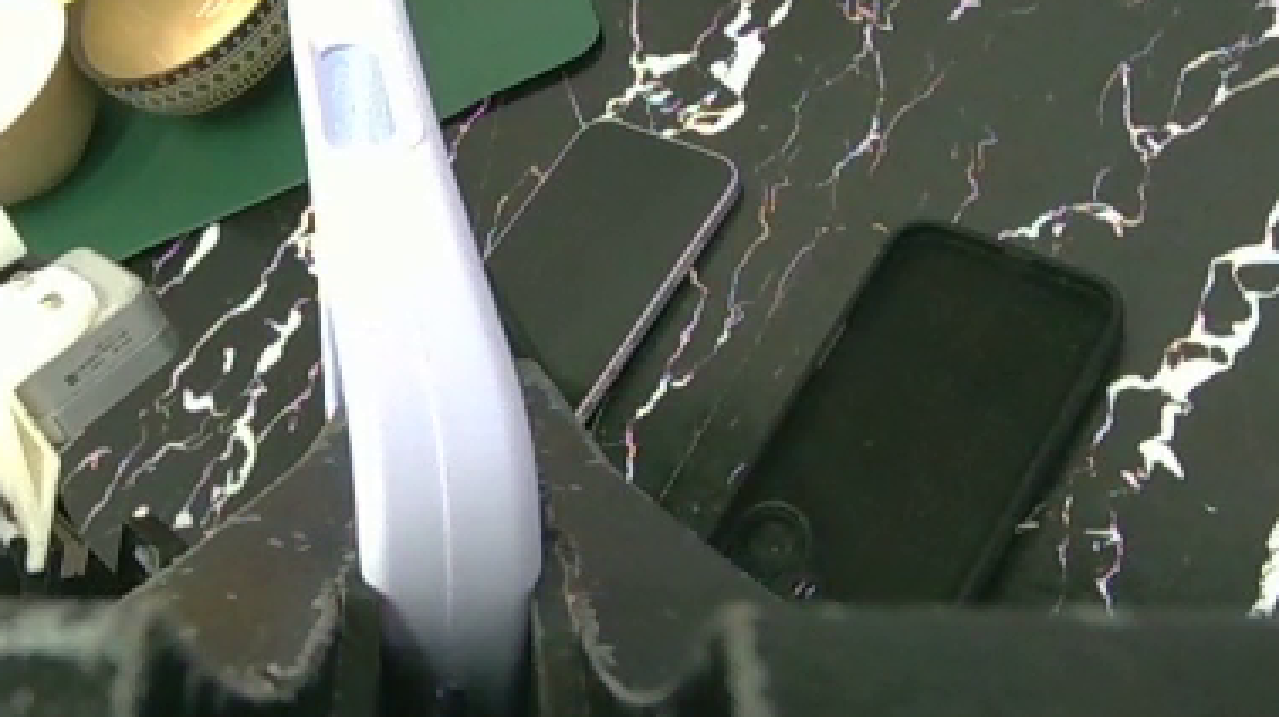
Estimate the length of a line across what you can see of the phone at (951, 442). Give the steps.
Physical size ~ 7.9 cm
Edge pixels: (817, 361), (1040, 496)
Size in pixels = sqrt((1040 - 817)**2 + (496 - 361)**2) = 261 px
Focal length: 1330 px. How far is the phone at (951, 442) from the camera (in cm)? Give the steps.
Distance = focal length * physical size / size in pixels = 1330 * 7.9 / 261 = 40.3 cm
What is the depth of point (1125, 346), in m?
0.394
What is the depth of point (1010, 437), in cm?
38.8
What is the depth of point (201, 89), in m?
0.562
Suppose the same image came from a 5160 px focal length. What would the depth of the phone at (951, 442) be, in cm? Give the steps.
Distance = focal length * physical size / size in pixels = 5160 * 7.9 / 261 = 156.2 cm
